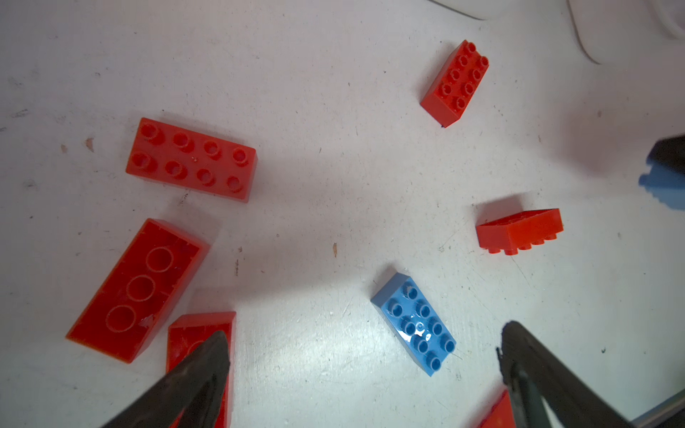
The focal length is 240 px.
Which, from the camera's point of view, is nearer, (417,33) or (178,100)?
(178,100)

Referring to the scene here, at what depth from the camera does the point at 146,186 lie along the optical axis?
15.0 centimetres

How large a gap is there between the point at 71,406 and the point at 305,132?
0.204 metres

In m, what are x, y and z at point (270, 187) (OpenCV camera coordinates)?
(-0.053, -0.015, 0.172)

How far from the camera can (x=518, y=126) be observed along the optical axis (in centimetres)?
24.6

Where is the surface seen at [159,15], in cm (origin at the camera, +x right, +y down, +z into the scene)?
(-12.4, -12.2, 16.0)

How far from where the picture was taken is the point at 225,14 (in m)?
0.172

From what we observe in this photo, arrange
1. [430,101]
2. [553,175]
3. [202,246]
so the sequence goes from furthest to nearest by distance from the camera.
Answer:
[553,175], [430,101], [202,246]

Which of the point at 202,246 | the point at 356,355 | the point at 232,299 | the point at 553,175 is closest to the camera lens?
the point at 202,246

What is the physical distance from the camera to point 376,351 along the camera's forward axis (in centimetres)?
18.5

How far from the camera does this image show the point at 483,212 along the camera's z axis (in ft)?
0.734

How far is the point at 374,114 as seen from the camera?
0.656 feet

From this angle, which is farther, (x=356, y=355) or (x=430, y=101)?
(x=430, y=101)

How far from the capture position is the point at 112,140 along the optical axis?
14.7 centimetres

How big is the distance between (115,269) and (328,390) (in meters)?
0.149

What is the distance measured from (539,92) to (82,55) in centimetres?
39.0

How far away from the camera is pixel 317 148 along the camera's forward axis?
0.602 ft

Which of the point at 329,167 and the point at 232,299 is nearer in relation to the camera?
the point at 232,299

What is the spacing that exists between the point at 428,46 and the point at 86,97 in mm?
258

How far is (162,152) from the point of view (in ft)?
0.457

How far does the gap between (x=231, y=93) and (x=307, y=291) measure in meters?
0.142

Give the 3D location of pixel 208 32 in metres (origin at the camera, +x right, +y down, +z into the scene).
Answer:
(-0.095, -0.117, 0.168)

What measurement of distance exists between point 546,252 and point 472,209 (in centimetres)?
9.8
